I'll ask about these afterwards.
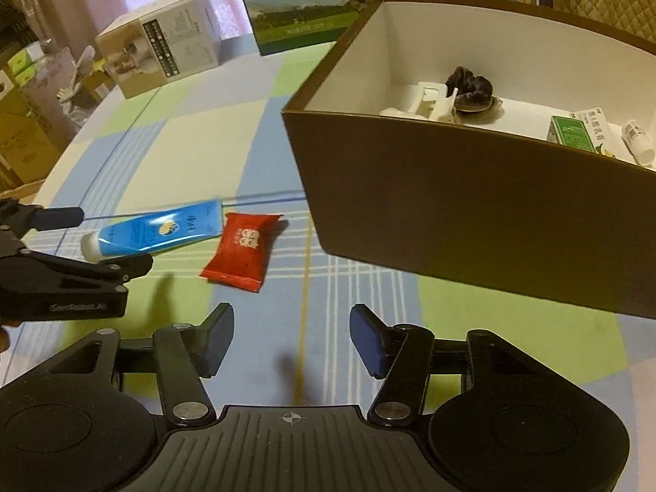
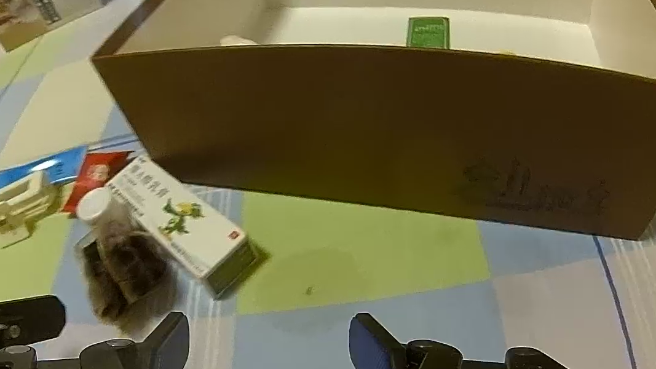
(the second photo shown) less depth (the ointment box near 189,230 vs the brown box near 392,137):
brown box
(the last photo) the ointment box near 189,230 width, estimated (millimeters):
38
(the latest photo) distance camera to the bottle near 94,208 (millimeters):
284
